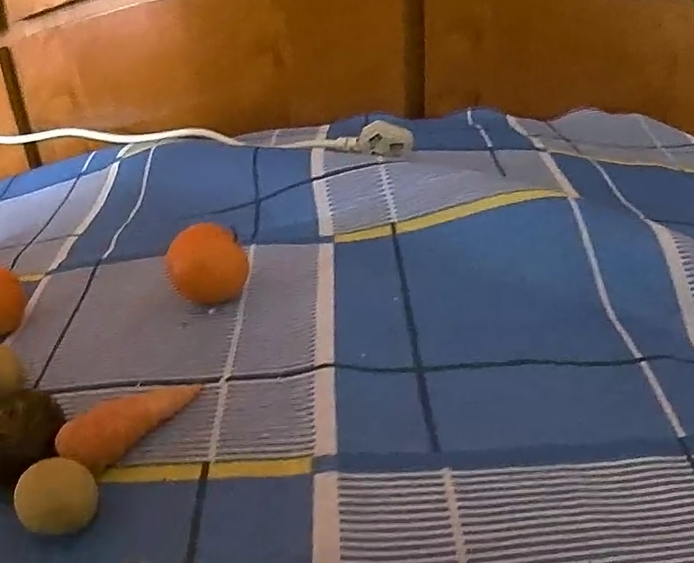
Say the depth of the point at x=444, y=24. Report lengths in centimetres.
45 cm

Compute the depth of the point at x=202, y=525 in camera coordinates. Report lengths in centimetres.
15 cm

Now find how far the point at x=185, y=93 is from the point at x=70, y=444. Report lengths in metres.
0.40 m

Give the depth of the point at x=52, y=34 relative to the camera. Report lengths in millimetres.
428 mm

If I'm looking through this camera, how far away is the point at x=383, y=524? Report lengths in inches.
6 in

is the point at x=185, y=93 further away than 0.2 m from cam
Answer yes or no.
yes

